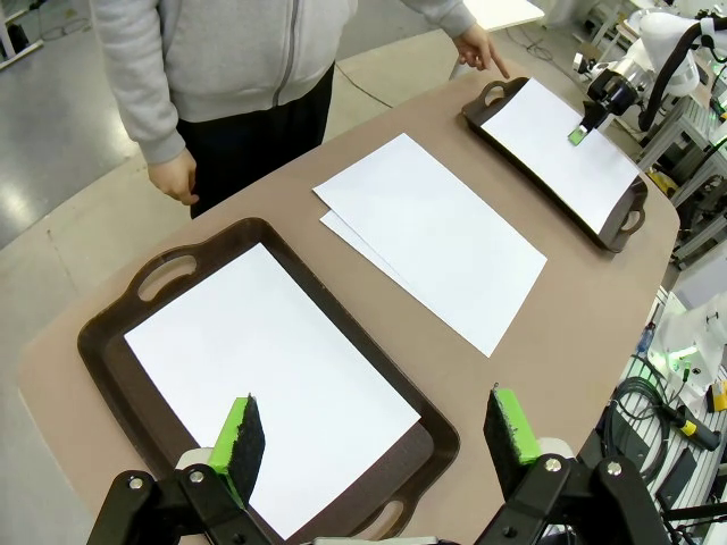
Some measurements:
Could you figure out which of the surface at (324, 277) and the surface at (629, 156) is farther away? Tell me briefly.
The surface at (629, 156) is further away.
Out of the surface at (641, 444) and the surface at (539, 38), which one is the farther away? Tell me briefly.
The surface at (539, 38) is the farther one.
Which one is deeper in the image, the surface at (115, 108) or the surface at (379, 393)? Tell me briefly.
The surface at (115, 108) is deeper.
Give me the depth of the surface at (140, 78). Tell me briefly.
Looks like 450 mm.
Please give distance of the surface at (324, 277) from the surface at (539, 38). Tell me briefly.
About 3388 mm apart.
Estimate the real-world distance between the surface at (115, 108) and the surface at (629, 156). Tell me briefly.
The distance is about 3063 mm.
